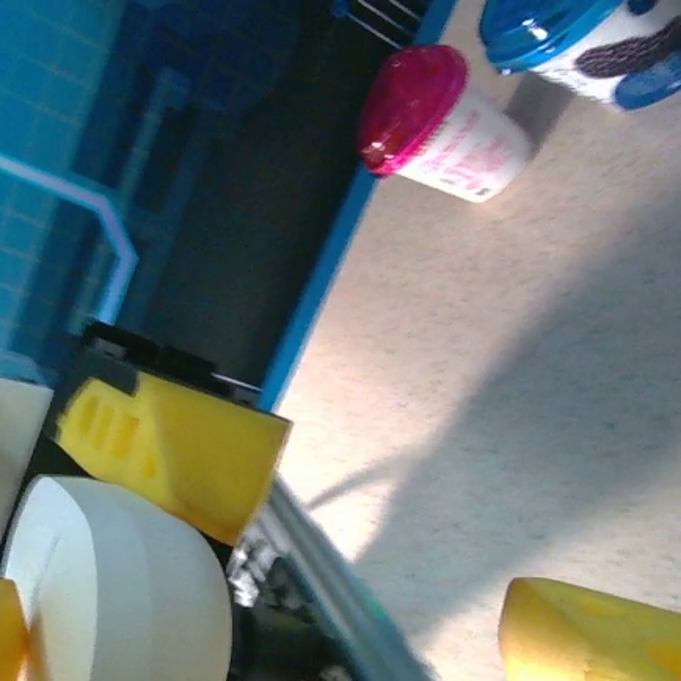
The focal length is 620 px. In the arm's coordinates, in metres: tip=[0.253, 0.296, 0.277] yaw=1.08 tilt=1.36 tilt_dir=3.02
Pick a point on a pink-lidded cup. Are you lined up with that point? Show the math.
Pink-lidded cup: at (430, 129)
Going straight down, the gripper lands at: (262, 611)
Error right in the picture ≈ -0.044 m (measured in the arm's xy plane; from this camera angle, the point appears right of the landing spot)
Error up in the picture ≈ 0.369 m
Picture right, in the arm's axes = (cos(yaw), sin(yaw)) = (cos(1.08), sin(1.08)) = (0.471, 0.882)
Picture up, in the arm's axes = (-sin(yaw), cos(yaw)) = (-0.882, 0.471)
Move = error right × picture right + error up × picture up = -0.044 × (0.471, 0.882) + 0.369 × (-0.882, 0.471) = (-0.346, 0.135) m
Goal = tip + move = (0.253, 0.296) + (-0.346, 0.135) = (-0.093, 0.431) m
Distance to move = √((-0.346)² + 0.135²) = 0.371 m
Lined up (within 0.02 m)? 0.371 ≥ 0.02, so no
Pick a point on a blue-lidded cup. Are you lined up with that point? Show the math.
Blue-lidded cup: at (622, 54)
Going straight down, the gripper lands at: (262, 611)
Error right in the picture ≈ 0.056 m
Error up in the picture ≈ 0.325 m
Picture right, in the arm's axes = (cos(yaw), sin(yaw)) = (cos(1.08), sin(1.08)) = (0.471, 0.882)
Picture up, in the arm's axes = (-sin(yaw), cos(yaw)) = (-0.882, 0.471)
Move = error right × picture right + error up × picture up = 0.056 × (0.471, 0.882) + 0.325 × (-0.882, 0.471) = (-0.260, 0.202) m
Goal = tip + move = (0.253, 0.296) + (-0.260, 0.202) = (-0.007, 0.498) m
Distance to move = √((-0.260)² + 0.202²) = 0.329 m
Lined up (within 0.02 m)? 0.329 ≥ 0.02, so no
